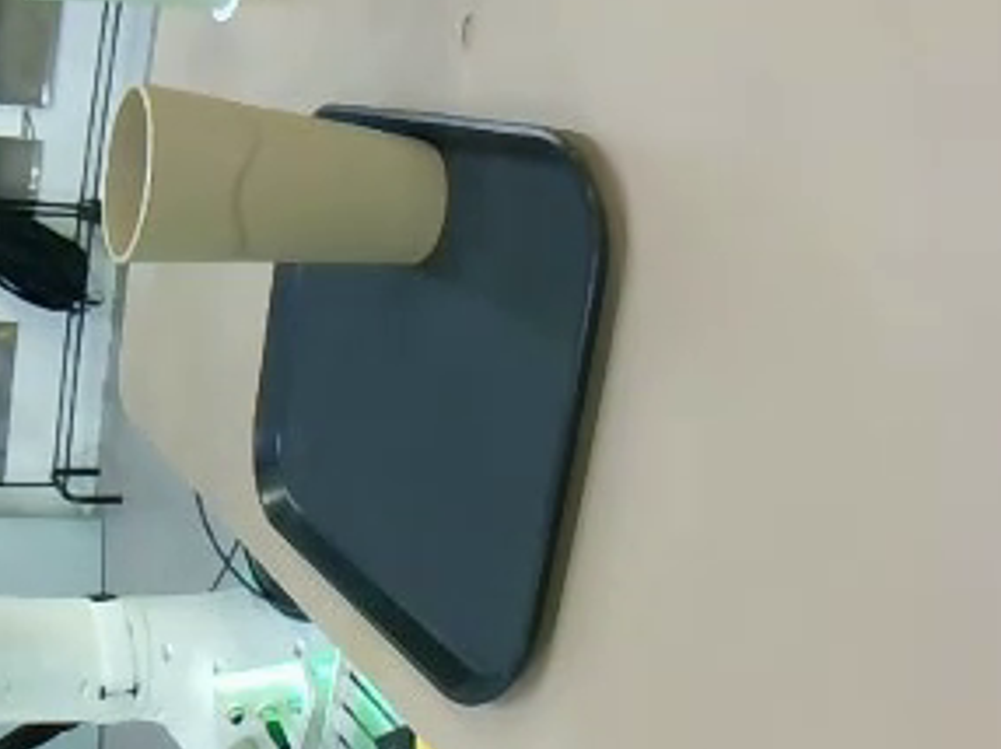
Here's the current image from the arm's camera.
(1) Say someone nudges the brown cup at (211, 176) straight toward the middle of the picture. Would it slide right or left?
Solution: right
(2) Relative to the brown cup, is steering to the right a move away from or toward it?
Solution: away from
